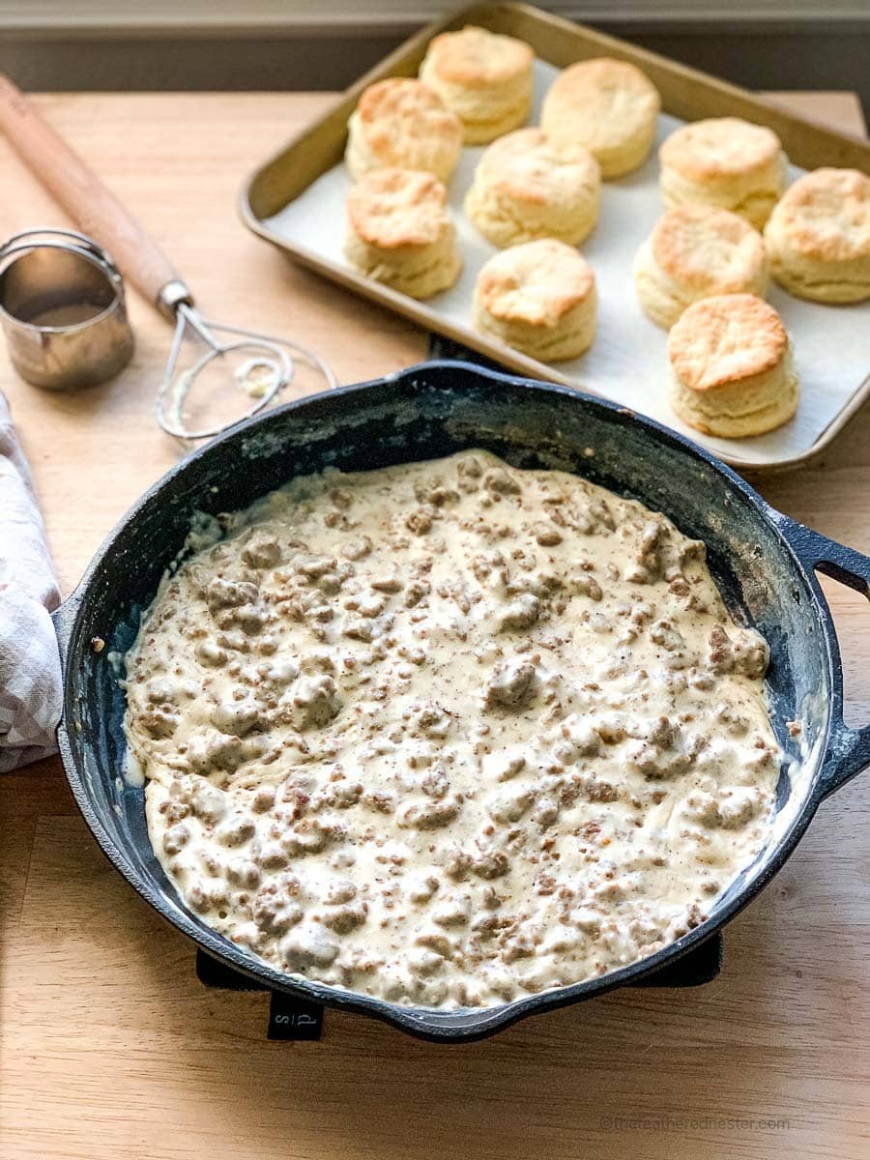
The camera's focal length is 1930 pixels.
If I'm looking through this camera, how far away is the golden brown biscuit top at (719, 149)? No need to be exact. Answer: 99 cm, roughly.
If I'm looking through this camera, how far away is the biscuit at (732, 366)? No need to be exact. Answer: 89 cm, roughly.
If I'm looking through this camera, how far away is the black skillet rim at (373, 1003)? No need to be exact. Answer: 70 cm, roughly.
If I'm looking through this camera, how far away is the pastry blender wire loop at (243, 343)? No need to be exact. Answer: 95 cm, roughly.
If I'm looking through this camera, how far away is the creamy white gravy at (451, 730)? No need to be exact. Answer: 81 cm, roughly.
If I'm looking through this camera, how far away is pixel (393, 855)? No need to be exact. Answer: 77 cm, roughly.
